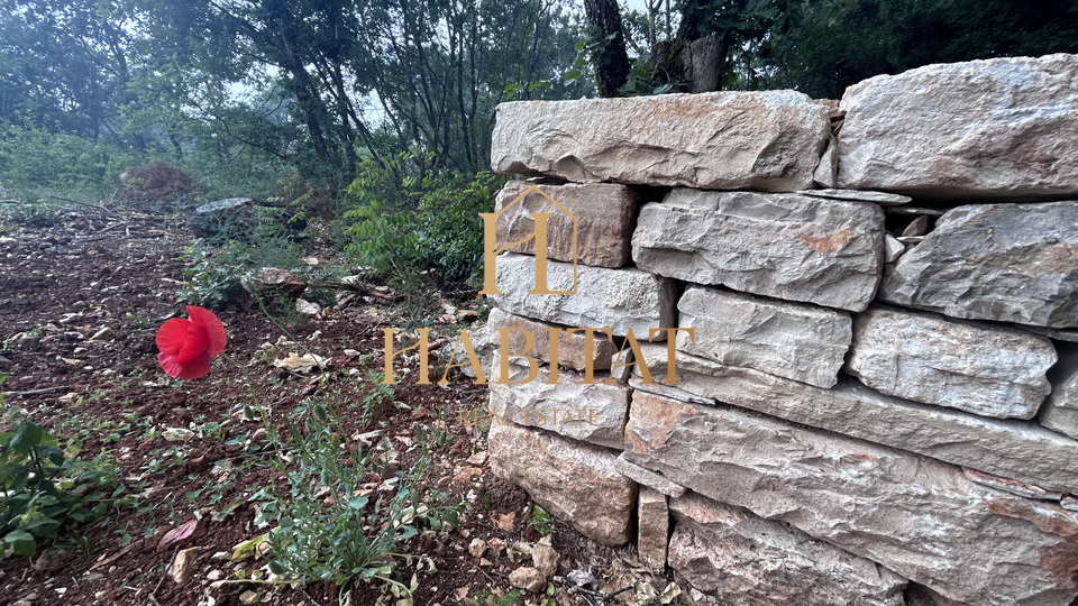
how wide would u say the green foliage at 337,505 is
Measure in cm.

32.9 centimetres

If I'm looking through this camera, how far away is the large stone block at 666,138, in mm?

817 millimetres

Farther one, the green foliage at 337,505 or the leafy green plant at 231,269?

the leafy green plant

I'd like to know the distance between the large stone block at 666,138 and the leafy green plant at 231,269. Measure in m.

1.791 metres

